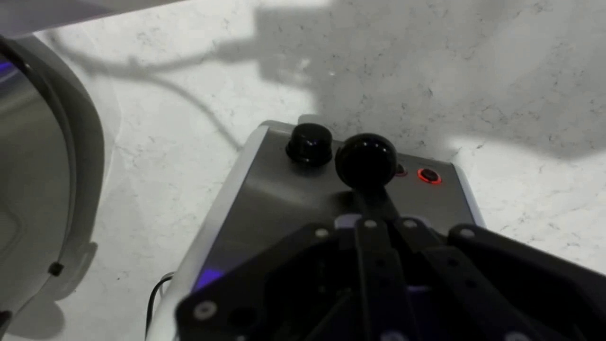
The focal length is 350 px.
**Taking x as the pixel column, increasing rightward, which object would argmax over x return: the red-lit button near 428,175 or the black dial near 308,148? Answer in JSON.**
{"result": "the red-lit button"}

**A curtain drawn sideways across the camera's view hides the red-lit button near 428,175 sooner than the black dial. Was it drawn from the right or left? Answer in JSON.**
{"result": "right"}

